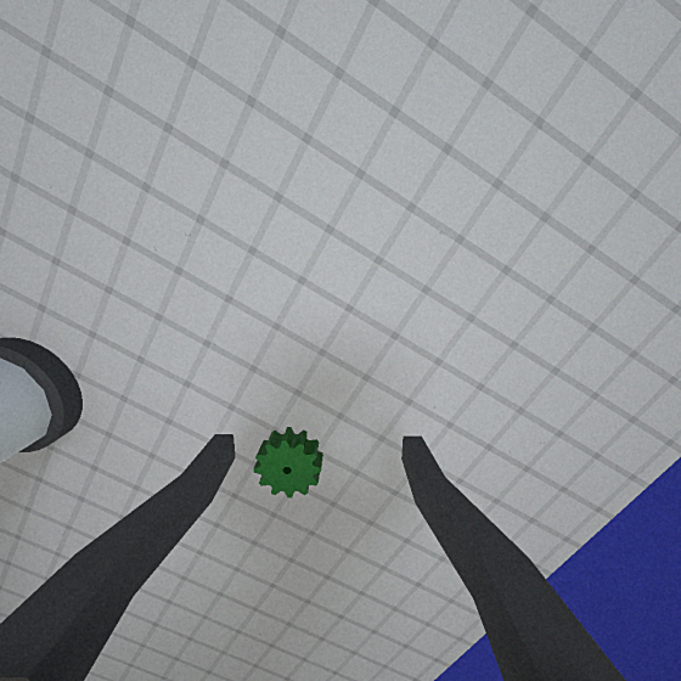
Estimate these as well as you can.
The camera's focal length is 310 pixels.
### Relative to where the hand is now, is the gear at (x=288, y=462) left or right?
left

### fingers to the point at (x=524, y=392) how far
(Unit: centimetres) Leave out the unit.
17.3

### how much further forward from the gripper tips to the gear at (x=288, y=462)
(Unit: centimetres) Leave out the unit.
7.2

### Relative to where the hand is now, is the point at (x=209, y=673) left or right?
left

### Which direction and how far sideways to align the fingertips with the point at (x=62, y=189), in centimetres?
17.2 to the left

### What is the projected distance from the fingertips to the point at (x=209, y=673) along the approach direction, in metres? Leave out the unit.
0.103

